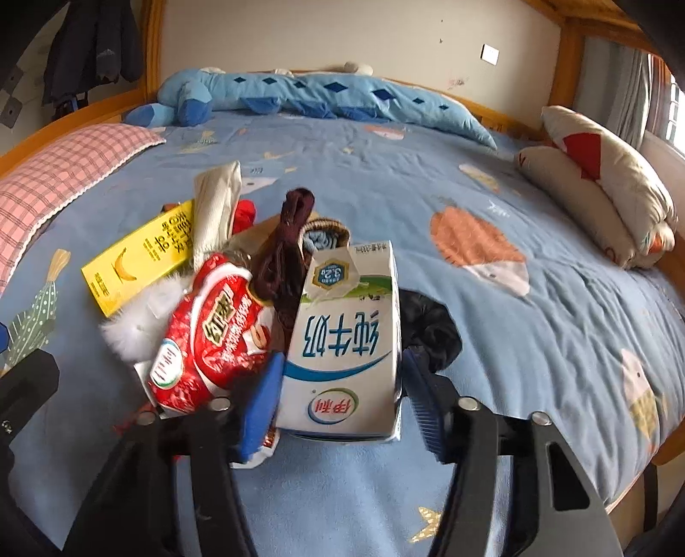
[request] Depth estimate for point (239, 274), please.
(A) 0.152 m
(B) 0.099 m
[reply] A
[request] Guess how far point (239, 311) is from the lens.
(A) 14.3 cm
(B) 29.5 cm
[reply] A
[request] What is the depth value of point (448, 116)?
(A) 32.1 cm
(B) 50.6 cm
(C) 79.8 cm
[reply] C
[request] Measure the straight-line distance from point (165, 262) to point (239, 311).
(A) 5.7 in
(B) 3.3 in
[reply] B
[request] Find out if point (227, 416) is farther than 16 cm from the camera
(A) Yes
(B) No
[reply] B
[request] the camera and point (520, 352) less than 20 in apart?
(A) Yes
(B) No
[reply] A
